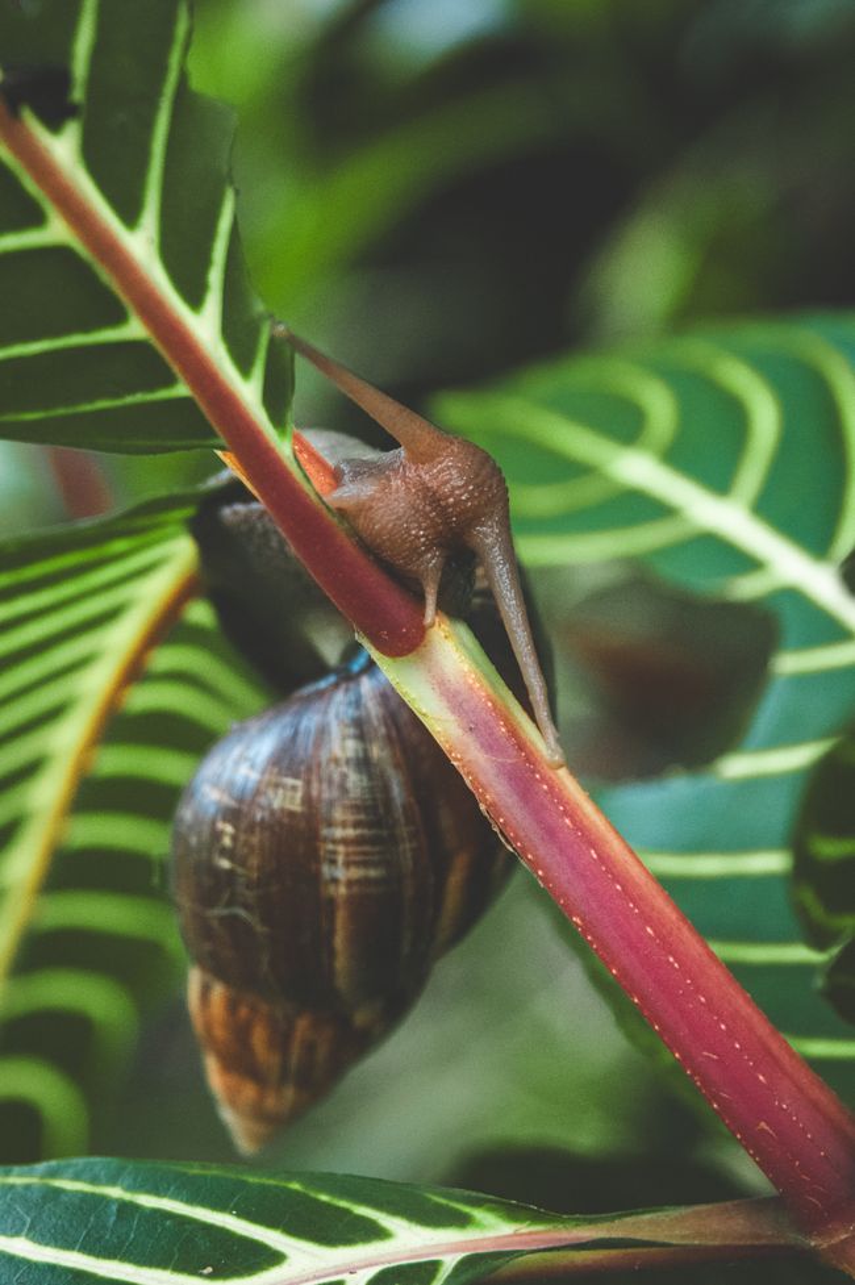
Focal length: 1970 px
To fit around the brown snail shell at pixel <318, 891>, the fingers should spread 32 millimetres.
